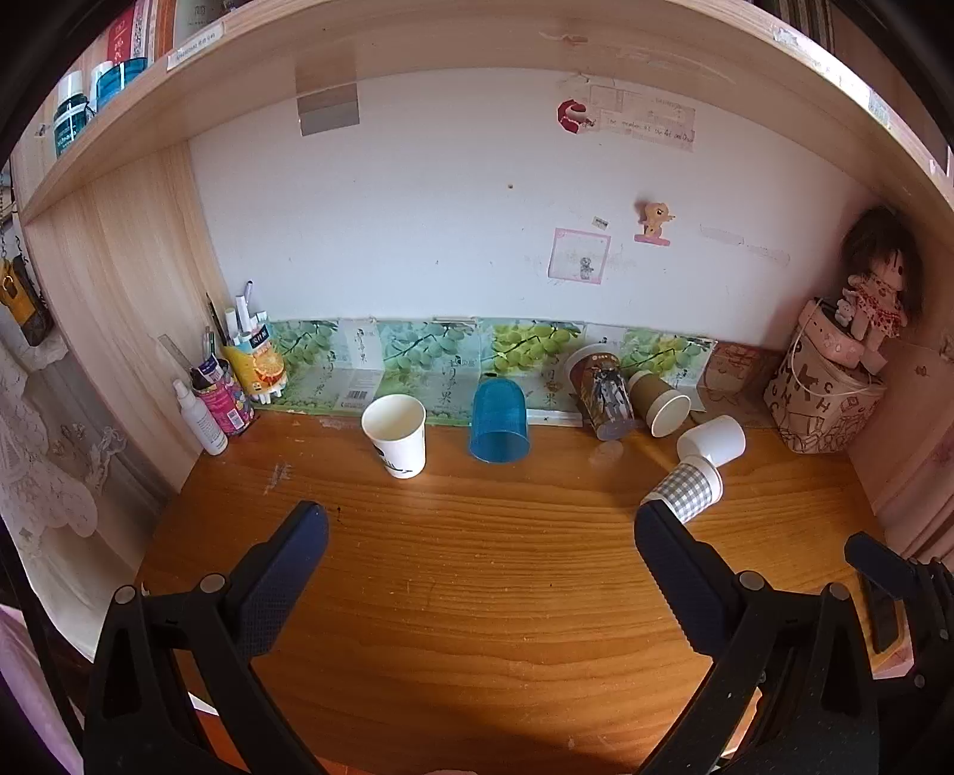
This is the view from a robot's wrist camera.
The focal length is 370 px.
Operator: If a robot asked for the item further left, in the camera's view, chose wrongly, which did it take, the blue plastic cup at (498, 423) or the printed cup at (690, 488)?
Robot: the printed cup
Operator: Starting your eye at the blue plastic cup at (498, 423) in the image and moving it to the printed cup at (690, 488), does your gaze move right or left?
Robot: right
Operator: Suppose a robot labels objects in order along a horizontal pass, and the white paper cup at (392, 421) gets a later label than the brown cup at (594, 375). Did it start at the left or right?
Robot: right
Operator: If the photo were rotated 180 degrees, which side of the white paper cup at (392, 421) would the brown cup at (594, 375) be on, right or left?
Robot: left
